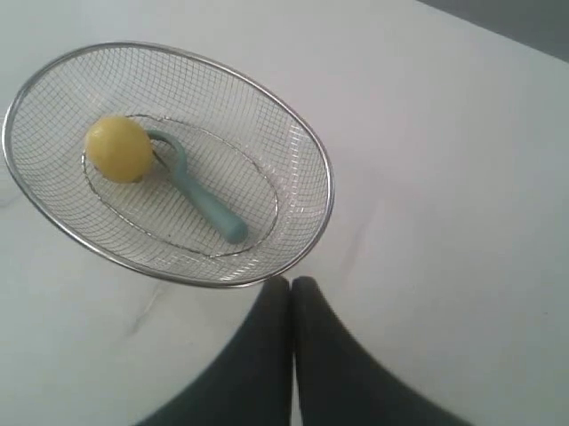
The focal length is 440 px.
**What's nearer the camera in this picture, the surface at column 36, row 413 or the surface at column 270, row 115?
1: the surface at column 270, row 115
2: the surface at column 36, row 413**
2

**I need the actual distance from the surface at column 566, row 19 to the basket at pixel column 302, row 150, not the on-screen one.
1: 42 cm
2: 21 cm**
1

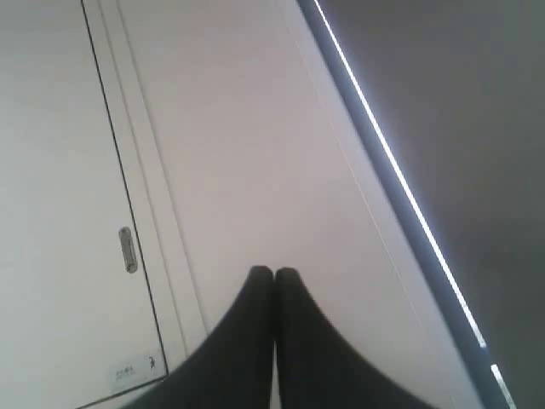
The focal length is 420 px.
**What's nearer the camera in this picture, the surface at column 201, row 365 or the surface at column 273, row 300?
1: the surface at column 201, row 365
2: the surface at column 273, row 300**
1

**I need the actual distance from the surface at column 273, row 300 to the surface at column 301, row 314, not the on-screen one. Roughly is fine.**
1 cm.

